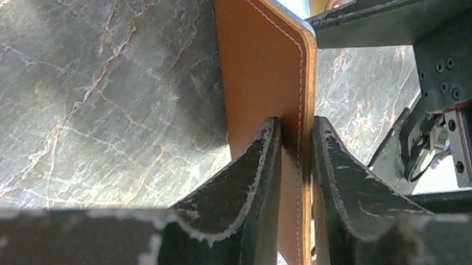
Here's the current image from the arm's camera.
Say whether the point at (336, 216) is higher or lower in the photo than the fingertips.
lower
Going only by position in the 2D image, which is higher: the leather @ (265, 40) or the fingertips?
the leather @ (265, 40)
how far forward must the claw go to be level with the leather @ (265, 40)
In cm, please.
about 1.8 centimeters
